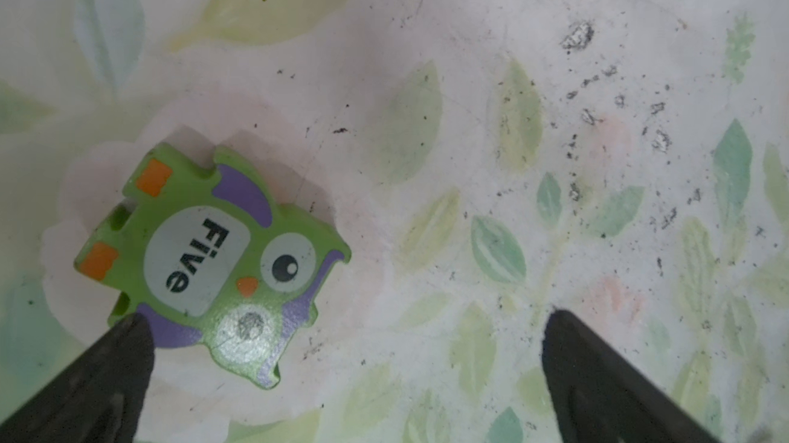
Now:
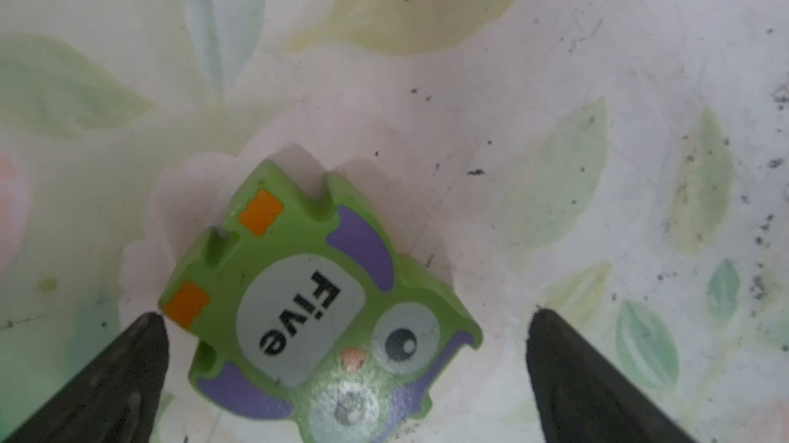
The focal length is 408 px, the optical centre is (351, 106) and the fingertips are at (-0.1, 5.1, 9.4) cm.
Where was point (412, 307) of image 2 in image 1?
[290, 236]
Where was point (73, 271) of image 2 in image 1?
out of view
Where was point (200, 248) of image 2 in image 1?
[107, 218]
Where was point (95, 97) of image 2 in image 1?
[0, 108]
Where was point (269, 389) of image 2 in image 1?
[179, 320]
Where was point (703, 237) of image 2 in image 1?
[526, 158]
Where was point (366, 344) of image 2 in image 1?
[256, 272]
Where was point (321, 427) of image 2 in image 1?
[228, 345]
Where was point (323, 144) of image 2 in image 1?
[209, 123]
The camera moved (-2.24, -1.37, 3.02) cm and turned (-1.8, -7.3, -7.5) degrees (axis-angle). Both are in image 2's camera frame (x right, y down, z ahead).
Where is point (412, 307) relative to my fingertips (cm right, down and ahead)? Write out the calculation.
In image 1: (290, 236)
Lens distortion: small
Corrected for the turn = (290, 236) rotated by (1.8, 7.3, 7.5) degrees = (327, 215)
Parallax in y = 215 − 307 = -92 px
Pixels from centre = 215 − 106 = 109 px
Depth = (focal length × move down − pixels from centre × move ahead) / parallax = (408 × (-1.37) − 109 × 3.02) / (-92) = (-558.96 − 329.18) / (-92) = -888.14 / (-92) = 9.7 cm
Right of the camera ≈ 1.5 cm
Down from the camera ≈ 4.5 cm
Offset = (right, down, depth) − fingertips = (1.5, 4.5, 9.7) − (-0.1, 5.1, 9.4) = (1.6, -0.6, 0.3) cm
Between the fingers? yes
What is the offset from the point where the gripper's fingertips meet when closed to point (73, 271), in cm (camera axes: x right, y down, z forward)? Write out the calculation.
In image 1: out of view, so can't triangulate
Depth ≈ 10.4 cm
Right of the camera ≈ -7.1 cm
Down from the camera ≈ 3.9 cm
Offset = (right, down, depth) − fingertips = (-7.1, 3.9, 10.4) − (-0.1, 5.1, 9.4) = (-7.0, -1.2, 1.0) cm
Between the fingers? no
